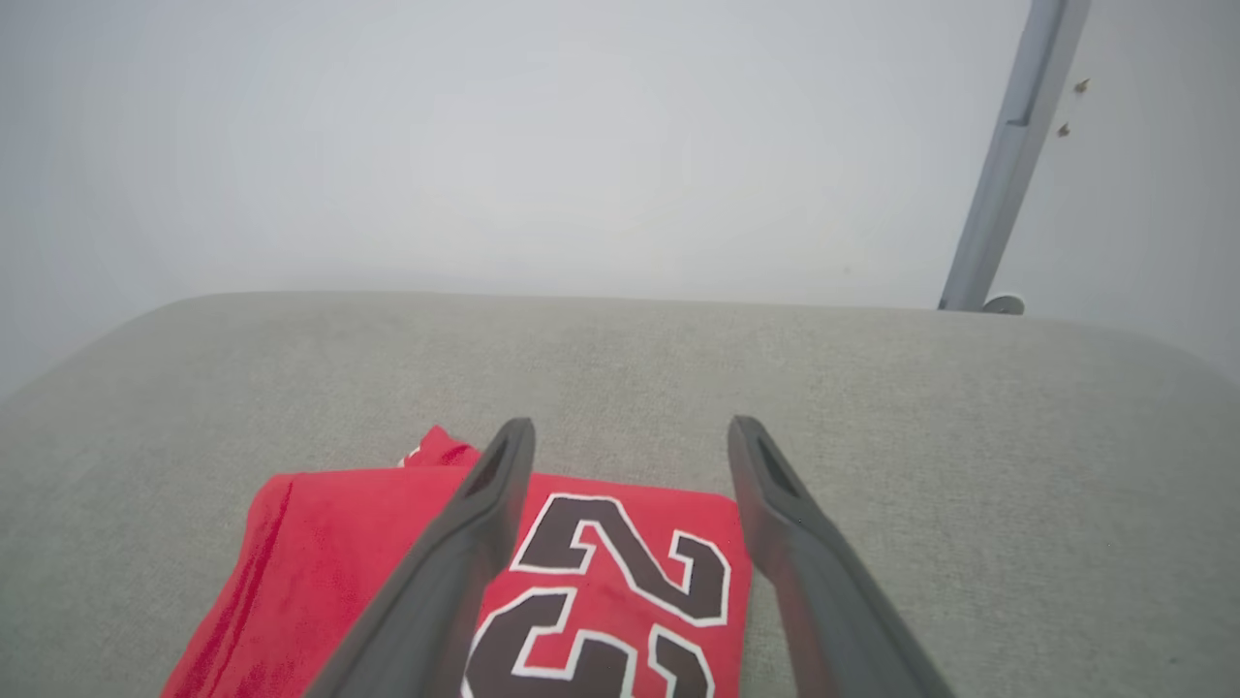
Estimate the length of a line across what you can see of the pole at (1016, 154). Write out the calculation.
Real size ≈ 4.9 cm
Opposite edges: (989, 146), (1037, 161)
Size in the image = √((1037 − 989)² + (161 − 146)²) = 50 px
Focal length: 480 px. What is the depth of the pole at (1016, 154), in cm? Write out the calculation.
Distance from the camera = focal length × real size ÷ size in the image = 480 × 4.9 ÷ 50 = 47.0 cm
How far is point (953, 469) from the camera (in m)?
0.246
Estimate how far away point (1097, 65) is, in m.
0.387
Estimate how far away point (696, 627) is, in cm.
16.4
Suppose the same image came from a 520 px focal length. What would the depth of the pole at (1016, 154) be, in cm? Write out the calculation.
Distance from the camera = focal length × real size ÷ size in the image = 520 × 4.9 ÷ 50 = 51.0 cm
